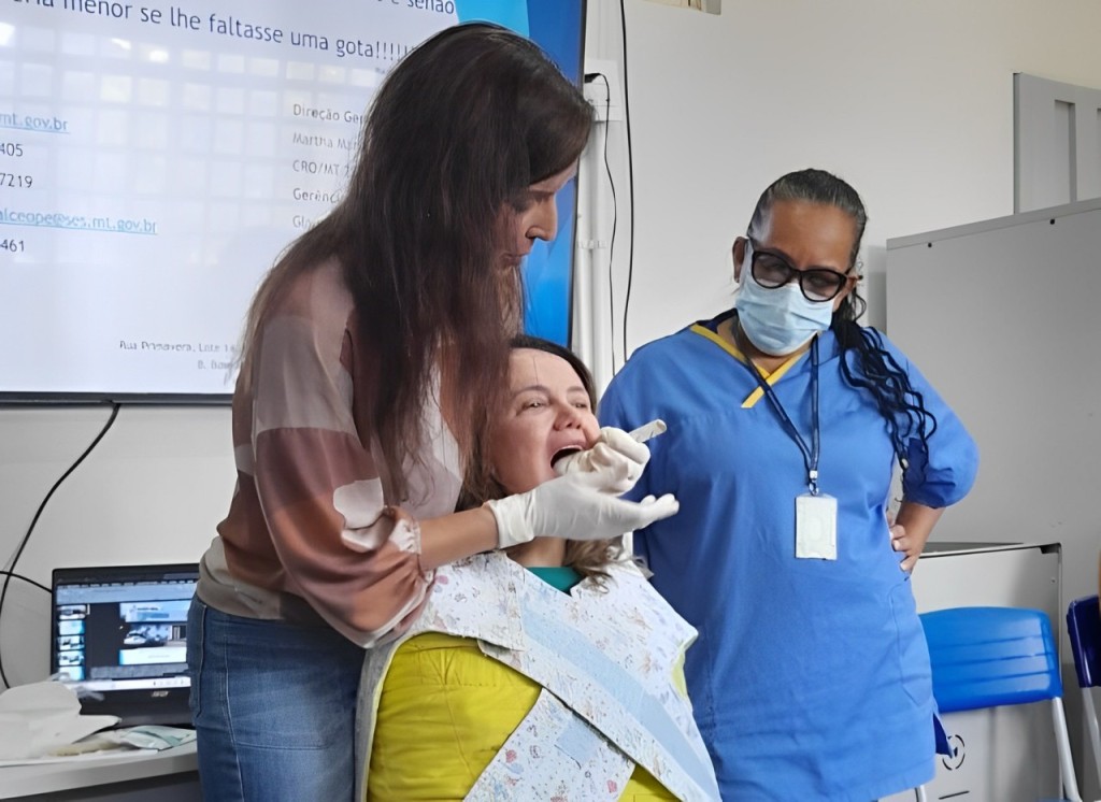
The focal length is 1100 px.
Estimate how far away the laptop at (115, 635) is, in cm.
187.8
